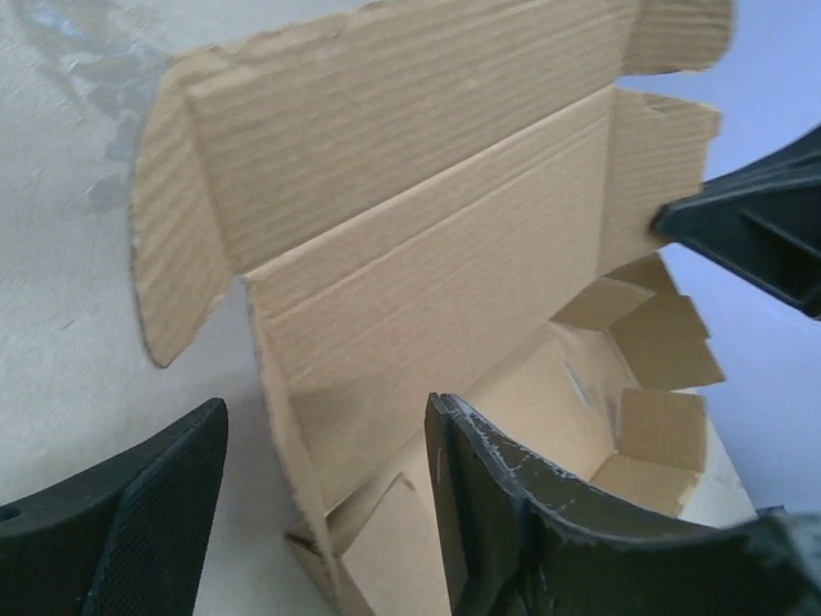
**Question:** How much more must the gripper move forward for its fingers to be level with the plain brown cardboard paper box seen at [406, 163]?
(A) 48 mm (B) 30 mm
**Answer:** A

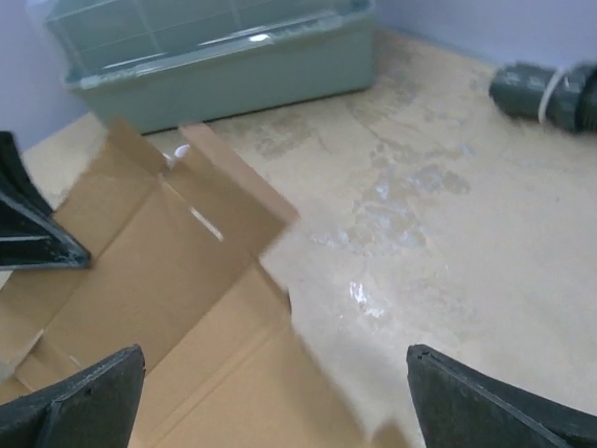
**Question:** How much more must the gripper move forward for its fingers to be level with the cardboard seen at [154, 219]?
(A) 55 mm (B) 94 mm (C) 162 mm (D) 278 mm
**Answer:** C

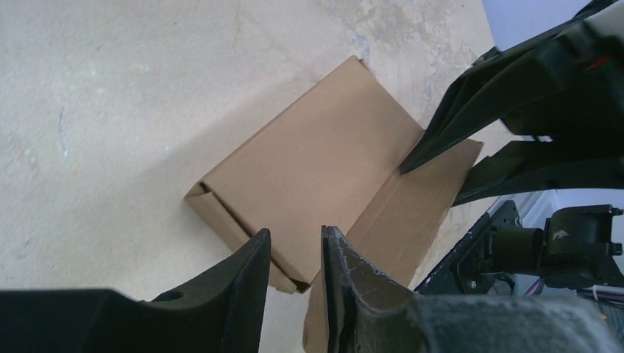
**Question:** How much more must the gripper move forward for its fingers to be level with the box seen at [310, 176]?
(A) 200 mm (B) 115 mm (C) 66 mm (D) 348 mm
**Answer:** C

